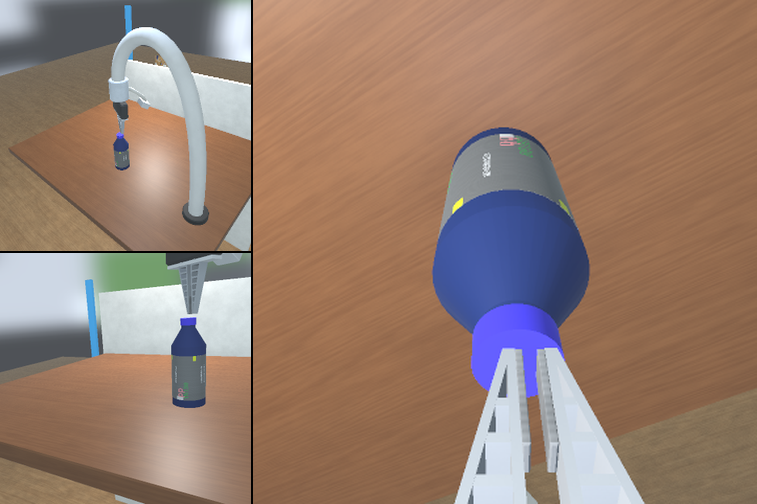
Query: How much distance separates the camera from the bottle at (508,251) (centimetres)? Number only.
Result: 16.2
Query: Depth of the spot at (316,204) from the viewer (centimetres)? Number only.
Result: 29.4
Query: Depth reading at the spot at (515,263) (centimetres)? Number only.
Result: 16.0
